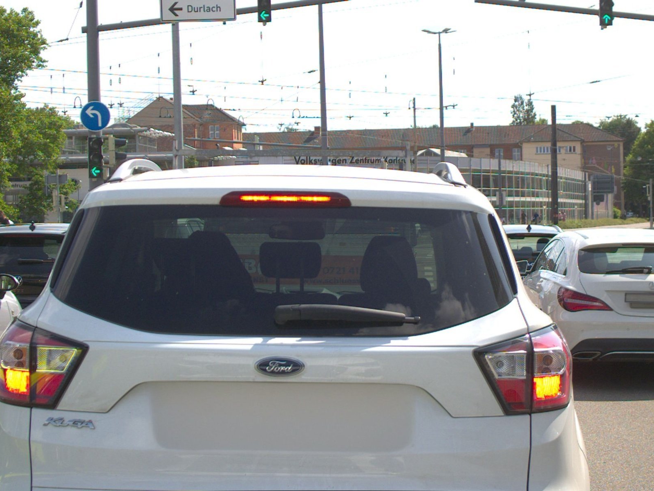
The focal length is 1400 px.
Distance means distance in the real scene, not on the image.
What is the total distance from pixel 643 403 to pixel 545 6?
57.9 ft

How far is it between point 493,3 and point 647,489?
21.1 metres

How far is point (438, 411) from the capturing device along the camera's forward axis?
363 centimetres

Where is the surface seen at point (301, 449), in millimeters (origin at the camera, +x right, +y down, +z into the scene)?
(-66, 533, 3687)

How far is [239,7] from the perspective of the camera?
2776 cm

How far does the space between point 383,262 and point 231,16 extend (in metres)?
24.6

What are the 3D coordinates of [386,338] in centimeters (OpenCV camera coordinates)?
(15, 23, 354)

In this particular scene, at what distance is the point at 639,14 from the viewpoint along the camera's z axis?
2836 cm

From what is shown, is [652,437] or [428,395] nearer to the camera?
[428,395]

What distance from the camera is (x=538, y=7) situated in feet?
92.7

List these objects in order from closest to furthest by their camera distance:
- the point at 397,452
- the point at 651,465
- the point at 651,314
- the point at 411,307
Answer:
the point at 397,452
the point at 411,307
the point at 651,465
the point at 651,314

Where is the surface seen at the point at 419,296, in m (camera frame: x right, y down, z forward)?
(0.25, 0.14, 3.78)

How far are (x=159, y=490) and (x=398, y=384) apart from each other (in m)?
0.68

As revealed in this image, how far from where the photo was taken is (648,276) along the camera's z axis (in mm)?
12345

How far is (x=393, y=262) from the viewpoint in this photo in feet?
12.0

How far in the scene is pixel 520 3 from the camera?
92.5 ft

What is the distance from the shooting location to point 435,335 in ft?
11.9

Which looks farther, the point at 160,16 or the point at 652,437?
the point at 160,16

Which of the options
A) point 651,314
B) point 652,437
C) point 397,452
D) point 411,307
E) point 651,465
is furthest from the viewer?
point 651,314

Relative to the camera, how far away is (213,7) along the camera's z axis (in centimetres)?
2772

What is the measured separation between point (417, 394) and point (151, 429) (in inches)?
27.3

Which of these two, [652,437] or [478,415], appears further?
[652,437]

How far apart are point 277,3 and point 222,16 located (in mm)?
1112
